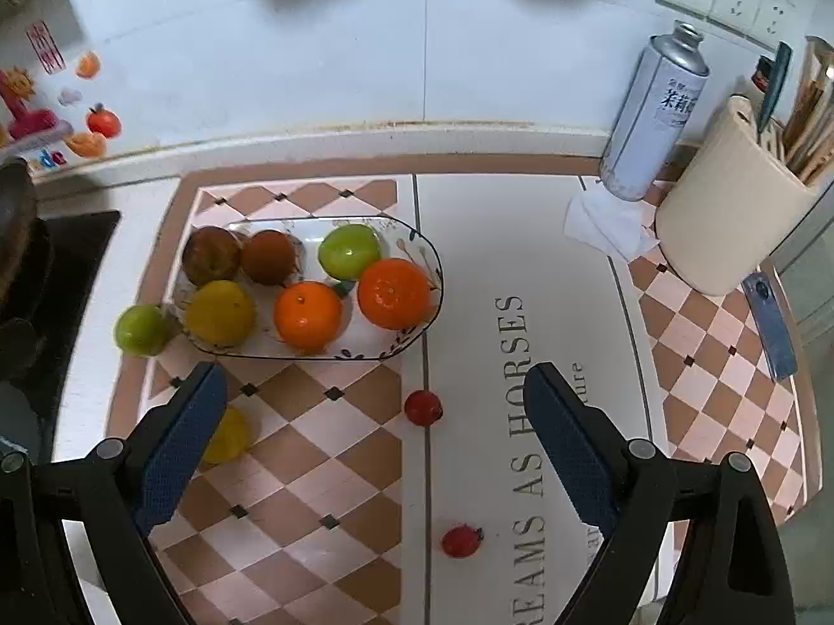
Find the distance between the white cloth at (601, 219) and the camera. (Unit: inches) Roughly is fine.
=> 16 in
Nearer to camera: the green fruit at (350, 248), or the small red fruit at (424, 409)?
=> the small red fruit
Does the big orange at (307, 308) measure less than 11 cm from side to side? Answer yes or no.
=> yes
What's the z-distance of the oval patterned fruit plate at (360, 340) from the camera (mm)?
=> 356 mm
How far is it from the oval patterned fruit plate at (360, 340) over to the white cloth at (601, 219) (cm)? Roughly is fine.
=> 31 cm
